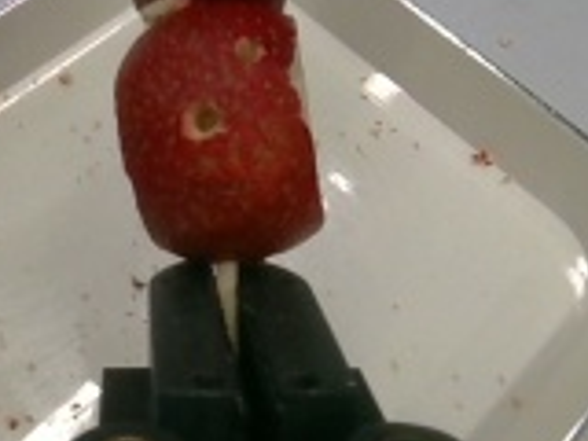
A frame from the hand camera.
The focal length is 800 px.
What distance separates the skewer at (x=226, y=288) from the lowest strawberry at (x=214, y=130)? (in cm) No need to be exact.
2 centimetres.
Roughly how far is the point at (x=417, y=178) from the point at (x=395, y=251) in the actual scene? (in cm) No need to be exact.
2 centimetres.
How far does the point at (x=560, y=417) sit from the point at (x=339, y=361)? (in cm) No need to be exact.
11 centimetres.
The skewer at (x=226, y=288) or the point at (x=417, y=178): which one is nearer the camera?
The skewer at (x=226, y=288).
How much is the distance from the point at (x=380, y=358) to the point at (x=192, y=406)? (in cm) No need to be exact.
10 centimetres.
Where along the depth axis is the lowest strawberry at (x=214, y=130), counting from the camera? (in cm) No need to be exact.
9 centimetres.
closer one? the point at (x=560, y=417) / the point at (x=306, y=373)
The point at (x=306, y=373).
